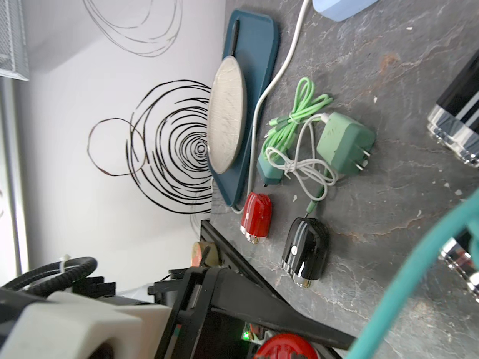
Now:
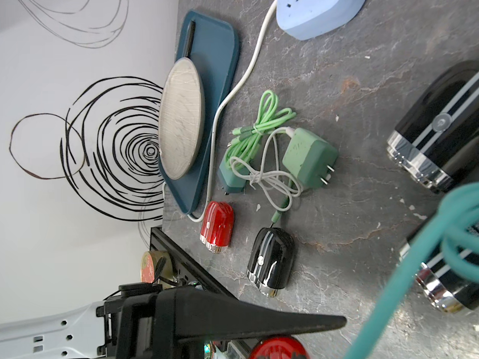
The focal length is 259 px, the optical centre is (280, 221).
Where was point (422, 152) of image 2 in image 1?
[468, 125]
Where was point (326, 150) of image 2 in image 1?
[362, 133]
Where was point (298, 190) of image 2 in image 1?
[333, 178]
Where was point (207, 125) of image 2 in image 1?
[248, 119]
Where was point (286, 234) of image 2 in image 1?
[321, 224]
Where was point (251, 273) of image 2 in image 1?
[285, 263]
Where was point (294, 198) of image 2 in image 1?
[329, 187]
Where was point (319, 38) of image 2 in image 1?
[357, 16]
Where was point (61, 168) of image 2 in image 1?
[126, 166]
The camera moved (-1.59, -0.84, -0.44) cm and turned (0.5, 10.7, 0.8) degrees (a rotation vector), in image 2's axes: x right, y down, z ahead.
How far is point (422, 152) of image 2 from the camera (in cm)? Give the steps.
Match in image 1: (468, 125)
Lens distortion: small, but non-square pixels can throw off triangulation
Depth ≈ 16.7 cm
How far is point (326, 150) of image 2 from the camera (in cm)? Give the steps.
Match in image 1: (362, 133)
Lens distortion: small, but non-square pixels can throw off triangulation
Depth ≈ 24.2 cm
